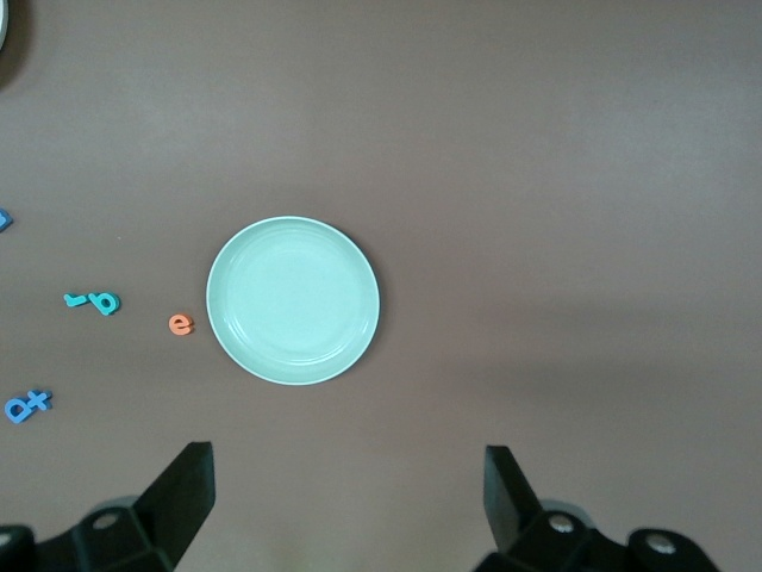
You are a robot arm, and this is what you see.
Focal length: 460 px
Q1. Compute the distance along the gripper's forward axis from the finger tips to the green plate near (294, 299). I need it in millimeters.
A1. about 384 millimeters

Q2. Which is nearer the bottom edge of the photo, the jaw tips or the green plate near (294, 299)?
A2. the jaw tips

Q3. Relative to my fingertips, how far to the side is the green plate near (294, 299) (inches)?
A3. left by 3.6 inches

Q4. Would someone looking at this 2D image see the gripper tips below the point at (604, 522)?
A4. no

